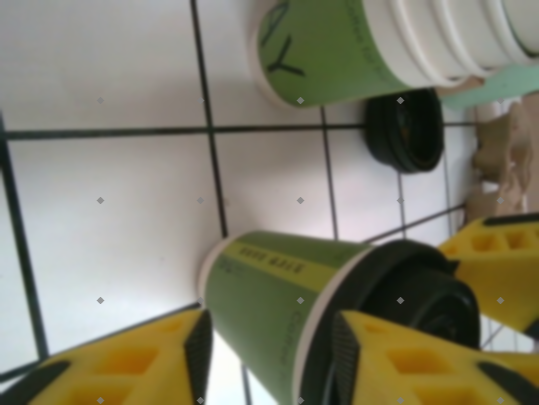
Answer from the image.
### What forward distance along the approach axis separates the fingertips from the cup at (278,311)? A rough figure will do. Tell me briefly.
Around 2 cm to go.

